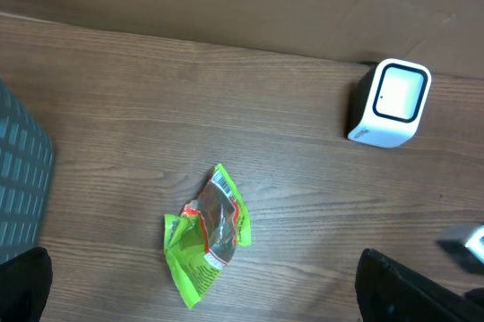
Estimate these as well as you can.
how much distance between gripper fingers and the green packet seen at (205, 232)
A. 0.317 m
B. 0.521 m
A
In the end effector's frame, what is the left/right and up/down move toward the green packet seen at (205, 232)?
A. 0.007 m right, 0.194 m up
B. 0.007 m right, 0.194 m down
B
